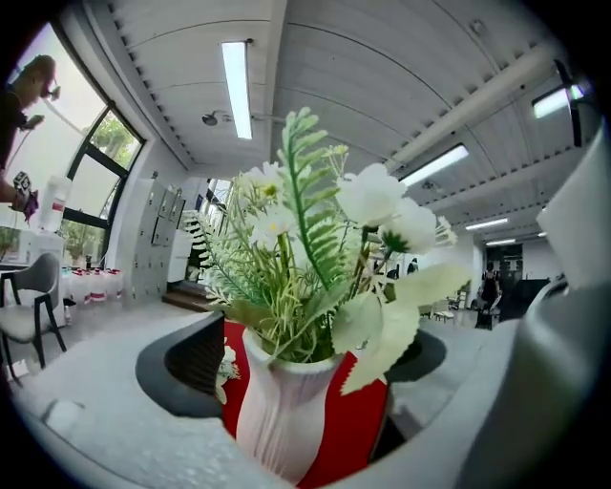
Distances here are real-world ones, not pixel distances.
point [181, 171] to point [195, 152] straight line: 1.8 feet
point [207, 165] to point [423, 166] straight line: 13.7 feet
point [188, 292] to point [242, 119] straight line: 9.6 feet
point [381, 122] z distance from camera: 4.6 feet
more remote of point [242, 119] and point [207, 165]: point [207, 165]
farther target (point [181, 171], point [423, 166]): point [181, 171]
